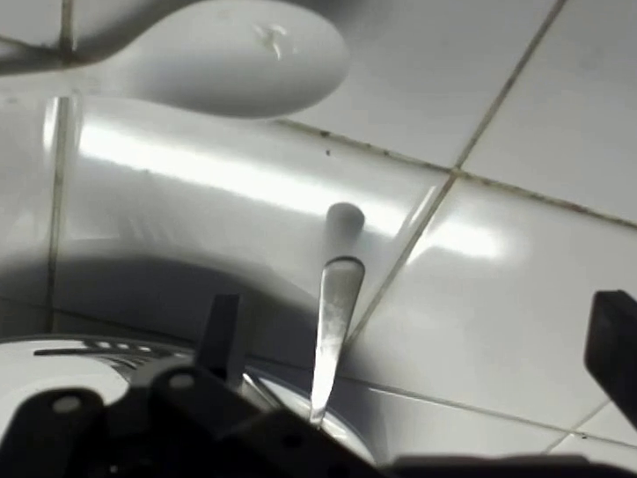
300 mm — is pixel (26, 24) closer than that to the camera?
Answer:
Yes.
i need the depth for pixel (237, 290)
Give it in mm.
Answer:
228
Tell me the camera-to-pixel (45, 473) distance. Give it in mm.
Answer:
90
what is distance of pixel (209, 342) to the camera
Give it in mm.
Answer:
130
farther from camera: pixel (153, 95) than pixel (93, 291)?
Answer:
No.
